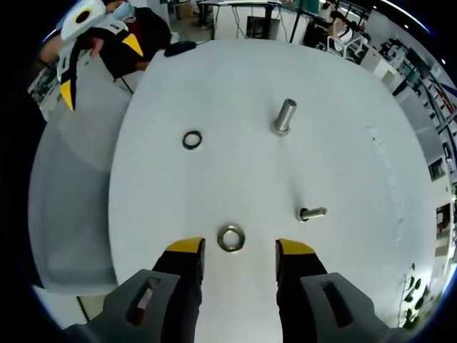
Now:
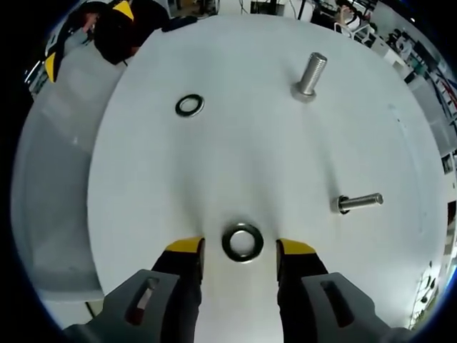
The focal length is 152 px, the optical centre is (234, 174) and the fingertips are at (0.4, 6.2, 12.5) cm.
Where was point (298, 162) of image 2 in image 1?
[271, 184]
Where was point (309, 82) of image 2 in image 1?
[283, 121]
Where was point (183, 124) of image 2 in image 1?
[187, 155]
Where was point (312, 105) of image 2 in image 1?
[287, 138]
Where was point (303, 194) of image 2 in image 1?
[273, 206]
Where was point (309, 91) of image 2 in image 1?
[284, 127]
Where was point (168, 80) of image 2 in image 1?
[173, 114]
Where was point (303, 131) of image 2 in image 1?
[277, 160]
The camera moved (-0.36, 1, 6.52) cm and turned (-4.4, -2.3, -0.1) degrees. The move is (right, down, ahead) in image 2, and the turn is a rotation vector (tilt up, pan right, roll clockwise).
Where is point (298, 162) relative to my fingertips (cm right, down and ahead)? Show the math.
Match in image 1: (271, 184)
Lens distortion: too large to triangulate
Depth by eye ~ 14.0 cm
Right of the camera ~ 6.4 cm
Down from the camera ~ -1.2 cm
From the fingertips = (right, down, depth) - fingertips = (6.4, -1.2, 14.0) - (0.4, 6.2, 12.5) = (6.0, -7.4, 1.5) cm
Between the fingers? no
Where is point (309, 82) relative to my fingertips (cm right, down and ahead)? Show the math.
Match in image 1: (283, 121)
Lens distortion: too large to triangulate
Depth by eye ~ 13.4 cm
Right of the camera ~ 8.6 cm
Down from the camera ~ -10.5 cm
From the fingertips = (right, down, depth) - fingertips = (8.6, -10.5, 13.4) - (0.4, 6.2, 12.5) = (8.2, -16.7, 0.9) cm
Between the fingers? no
